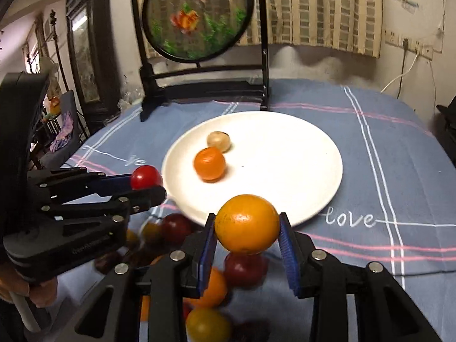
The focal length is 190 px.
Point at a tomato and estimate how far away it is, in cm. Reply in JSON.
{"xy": [146, 176], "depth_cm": 15.4}
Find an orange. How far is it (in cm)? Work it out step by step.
Position in the image: (247, 223)
Endpoints: (214, 224), (279, 224)
Apparent span = 279 - 214 = 65 px
Physical span ≈ 3.6 cm
Distance = focal length * physical span / apparent span = 190 * 3.6 / 65 = 10.5 cm
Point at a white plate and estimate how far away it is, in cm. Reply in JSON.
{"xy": [280, 158], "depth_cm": 29.8}
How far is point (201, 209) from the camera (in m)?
0.23
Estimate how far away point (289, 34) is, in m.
0.81
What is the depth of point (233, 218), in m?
0.10
